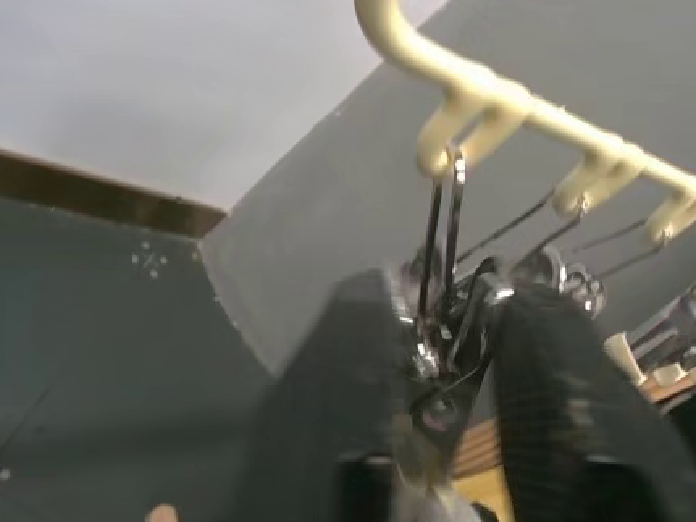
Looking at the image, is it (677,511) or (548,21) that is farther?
(548,21)

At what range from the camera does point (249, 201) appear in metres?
1.189

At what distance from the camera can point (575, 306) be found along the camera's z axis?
8.8 cm

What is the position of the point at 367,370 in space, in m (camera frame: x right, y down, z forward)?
(0.002, 0.013, 0.073)

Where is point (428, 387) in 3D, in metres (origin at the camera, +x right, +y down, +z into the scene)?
(0.013, 0.019, 0.098)

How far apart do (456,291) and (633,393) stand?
3.3 cm

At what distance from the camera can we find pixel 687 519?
2.39 inches

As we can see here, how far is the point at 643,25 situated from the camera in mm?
767

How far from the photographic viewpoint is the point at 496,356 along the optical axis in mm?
88

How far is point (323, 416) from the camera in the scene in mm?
70

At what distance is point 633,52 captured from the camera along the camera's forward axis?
0.778 meters

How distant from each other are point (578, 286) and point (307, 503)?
0.076m

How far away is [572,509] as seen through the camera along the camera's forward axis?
67 mm

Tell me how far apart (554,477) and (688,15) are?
84.3 centimetres

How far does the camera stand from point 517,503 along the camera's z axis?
7.6cm

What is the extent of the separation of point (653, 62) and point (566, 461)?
2.731 feet

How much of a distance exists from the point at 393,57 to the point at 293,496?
0.220ft

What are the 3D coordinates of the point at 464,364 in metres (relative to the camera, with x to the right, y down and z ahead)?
(0.018, 0.016, 0.095)
